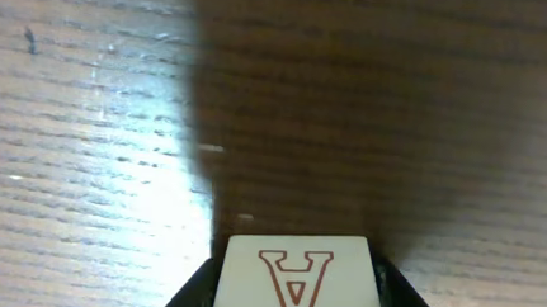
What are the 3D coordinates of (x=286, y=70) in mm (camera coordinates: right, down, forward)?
(2, -15, 75)

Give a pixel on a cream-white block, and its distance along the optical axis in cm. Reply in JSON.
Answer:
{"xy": [296, 303], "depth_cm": 7.8}

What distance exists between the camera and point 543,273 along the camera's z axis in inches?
3.66

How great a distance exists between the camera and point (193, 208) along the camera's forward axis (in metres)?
0.092

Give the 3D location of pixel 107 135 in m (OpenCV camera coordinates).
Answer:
(-0.034, -0.004, 0.085)

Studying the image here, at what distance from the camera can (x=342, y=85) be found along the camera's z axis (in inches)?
2.99

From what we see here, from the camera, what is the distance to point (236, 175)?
8.7 centimetres

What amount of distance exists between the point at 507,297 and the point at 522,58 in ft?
0.193

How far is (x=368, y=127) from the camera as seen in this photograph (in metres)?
0.079

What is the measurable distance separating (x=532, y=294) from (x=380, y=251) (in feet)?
0.129

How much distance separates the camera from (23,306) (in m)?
0.111

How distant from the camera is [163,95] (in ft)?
0.262

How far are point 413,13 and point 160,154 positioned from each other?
0.182 feet

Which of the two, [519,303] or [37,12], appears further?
[519,303]

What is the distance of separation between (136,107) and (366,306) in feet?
0.187

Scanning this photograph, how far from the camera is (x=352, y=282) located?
0.081 metres
